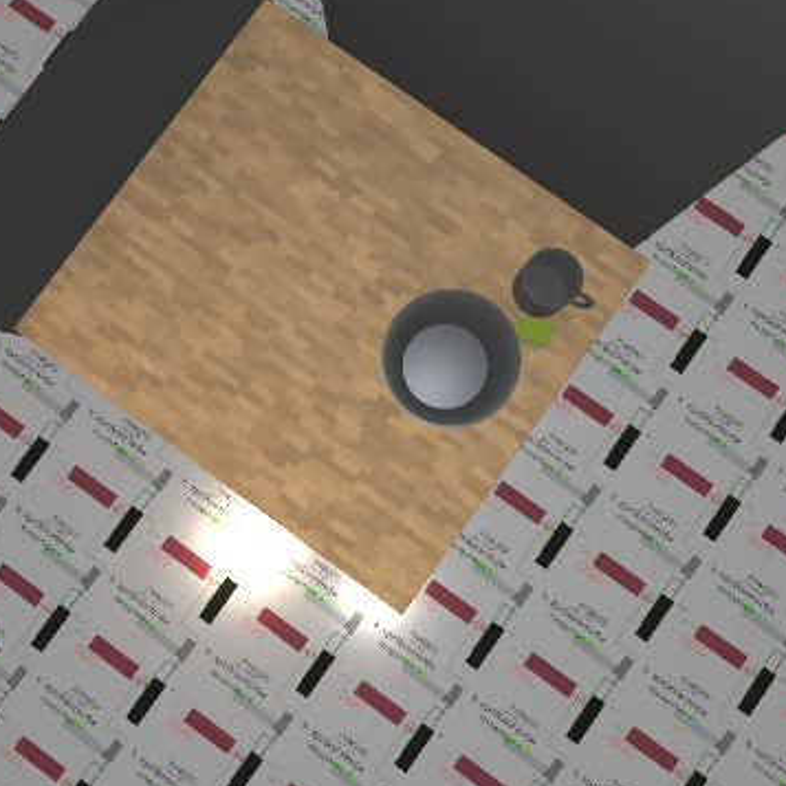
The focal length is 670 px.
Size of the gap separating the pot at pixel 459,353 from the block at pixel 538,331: 1 inch
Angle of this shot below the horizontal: 87 degrees
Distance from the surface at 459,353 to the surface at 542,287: 7 inches
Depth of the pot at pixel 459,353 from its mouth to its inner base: 5 inches
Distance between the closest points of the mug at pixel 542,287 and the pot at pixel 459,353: 2 inches
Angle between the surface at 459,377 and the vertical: 90 degrees
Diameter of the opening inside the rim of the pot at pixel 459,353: 8 inches
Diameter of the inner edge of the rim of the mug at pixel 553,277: 3 inches
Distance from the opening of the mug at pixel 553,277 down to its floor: 4 inches
